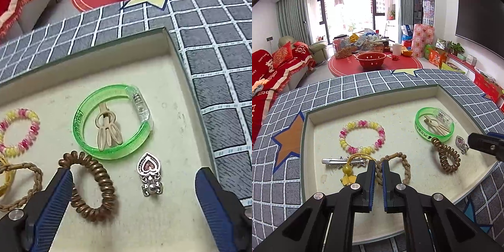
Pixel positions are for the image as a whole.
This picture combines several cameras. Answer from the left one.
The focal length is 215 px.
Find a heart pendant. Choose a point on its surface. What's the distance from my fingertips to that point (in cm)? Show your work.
Where the fingertips would meet: pixel (134, 176), depth ≈ 12.9 cm
Heart pendant: pixel (150, 173), depth ≈ 16.3 cm
Ahead = object depth − fingertip depth = 16.3 − 12.9 = 3.4 cm
Right of the fingertips ≈ 1.2 cm
Down from the fingertips ≈ 0.8 cm
Distance = √(ahead² + right² + down²) = √(3.4² + 1.2² + 0.8²) = 3.7 cm
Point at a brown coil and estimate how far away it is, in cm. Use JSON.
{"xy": [92, 189], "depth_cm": 17.2}
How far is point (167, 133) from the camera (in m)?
0.183
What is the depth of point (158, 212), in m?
0.149
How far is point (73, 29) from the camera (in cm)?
34.4
